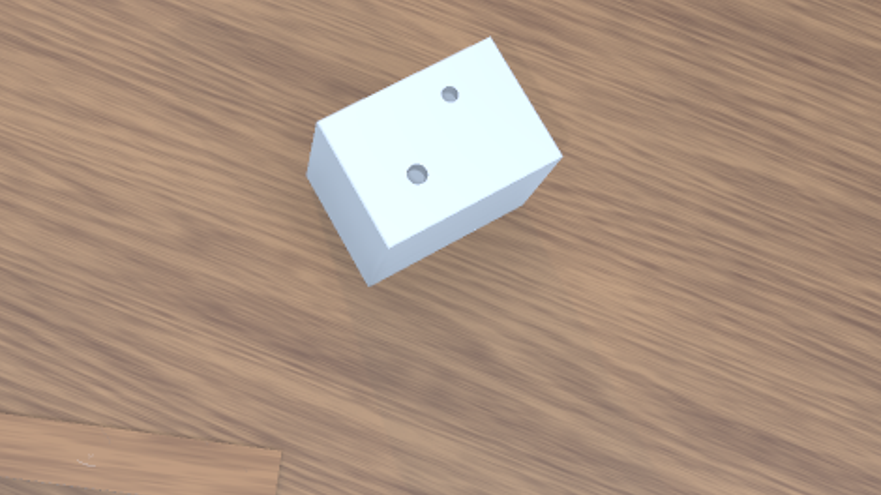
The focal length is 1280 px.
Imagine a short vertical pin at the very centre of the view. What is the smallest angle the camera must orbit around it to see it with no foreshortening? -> 74 degrees.
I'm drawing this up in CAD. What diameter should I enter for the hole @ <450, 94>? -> 6 mm.
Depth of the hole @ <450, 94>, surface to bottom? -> 6 mm.
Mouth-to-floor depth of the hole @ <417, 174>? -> 7 mm.
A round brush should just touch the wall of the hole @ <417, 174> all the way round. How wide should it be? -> 7 mm.
